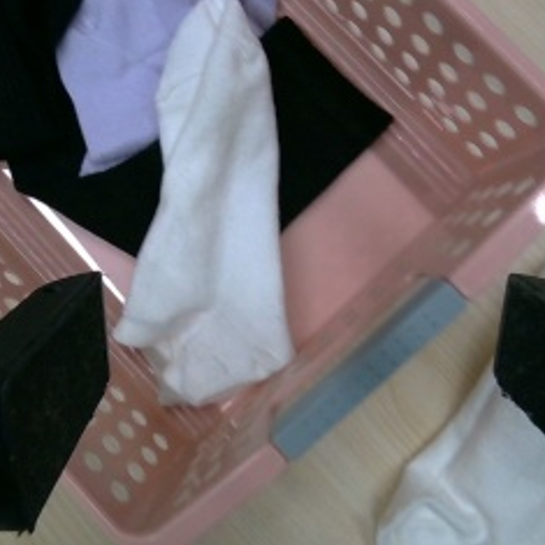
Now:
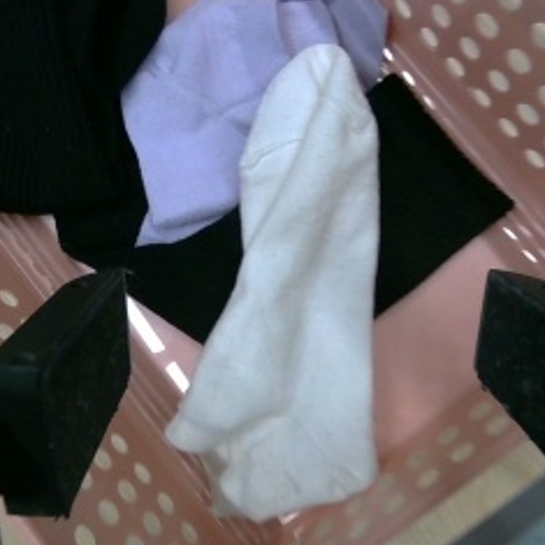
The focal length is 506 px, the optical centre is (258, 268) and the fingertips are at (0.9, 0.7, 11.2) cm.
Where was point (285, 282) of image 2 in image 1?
[199, 193]
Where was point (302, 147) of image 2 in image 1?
[203, 78]
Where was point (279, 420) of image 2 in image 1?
[207, 315]
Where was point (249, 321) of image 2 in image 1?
[171, 228]
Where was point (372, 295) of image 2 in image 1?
[276, 202]
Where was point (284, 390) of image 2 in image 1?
[207, 287]
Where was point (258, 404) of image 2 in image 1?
[186, 300]
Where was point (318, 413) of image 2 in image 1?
[238, 305]
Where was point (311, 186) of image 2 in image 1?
[212, 109]
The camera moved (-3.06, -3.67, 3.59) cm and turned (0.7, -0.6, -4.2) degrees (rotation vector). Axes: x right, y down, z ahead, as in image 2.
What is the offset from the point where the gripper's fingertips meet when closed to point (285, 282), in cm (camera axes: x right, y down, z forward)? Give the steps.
In image 1: (199, 193)
Lens distortion: small
Without the rotation = (199, 193) rotated by (-0.7, 0.6, 4.2) degrees = (210, 195)
Parallax in y = 195 - 282 = -87 px
Pixels from centre = 195 - 268 = -73 px
Depth = (focal length * move down - pixels from centre * move ahead) / parallax = (506 * (-3.67) - (-73) * 3.59) / (-87) = (-1857.02 - (-262.07)) / (-87) = -1594.95 / (-87) = 18.3 cm
Right of the camera = (x - centre x) * depth / focal length = (285 - 258) * 18.3 / 506 = 1.0 cm
Down from the camera = (y - centre y) * depth / focal length = (282 - 268) * 18.3 / 506 = 0.5 cm
From the fingertips = (right, down, depth) - fingertips = (1.0, 0.5, 18.3) - (0.9, 0.7, 11.2) = (0.1, -0.2, 7.1) cm
If I closed now, would that point be between the fingertips? no
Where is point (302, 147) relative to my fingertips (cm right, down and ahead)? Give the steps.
In image 1: (203, 78)
Lens distortion: small
Without the rotation = (203, 78) rotated by (-0.7, 0.6, 4.2) degrees = (222, 82)
Parallax in x = 222 - 302 = -80 px
Pixels from centre = 222 - 258 = -36 px
Depth = (focal length * move right - pixels from centre * move ahead) / parallax = (506 * (-3.06) - (-36) * 3.59) / (-80) = (-1548.36 - (-129.24)) / (-80) = -1419.12 / (-80) = 17.7 cm
Right of the camera = (x - centre x) * depth / focal length = (302 - 258) * 17.7 / 506 = 1.5 cm
Down from the camera = (y - centre y) * depth / focal length = (147 - 268) * 17.7 / 506 = -4.2 cm
From the fingertips = (right, down, depth) - fingertips = (1.5, -4.2, 17.7) - (0.9, 0.7, 11.2) = (0.6, -4.9, 6.5) cm
If I closed now, would that point be between the fingertips? no
